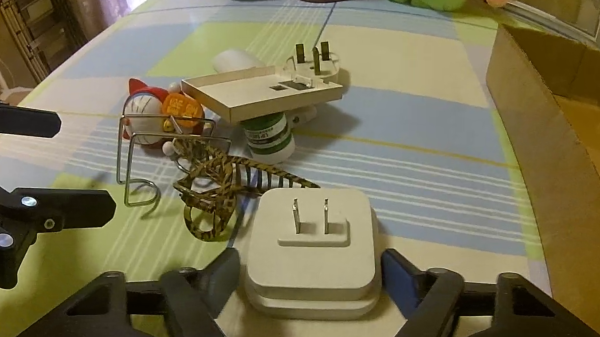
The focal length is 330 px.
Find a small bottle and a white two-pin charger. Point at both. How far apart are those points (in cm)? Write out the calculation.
Small bottle: pixel (268, 135), depth: about 21.1 cm
White two-pin charger: pixel (311, 250), depth: about 14.4 cm
Offset in the image plane: about 6.5 cm
Depth offset = 21.1 - 14.4 = 6.7 cm
Distance = sqrt(offset in the image plane^2 + depth offset^2) = sqrt(6.5^2 + 6.7^2) = 9.3 cm
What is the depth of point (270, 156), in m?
0.219
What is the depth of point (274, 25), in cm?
39.9
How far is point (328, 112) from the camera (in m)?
0.261
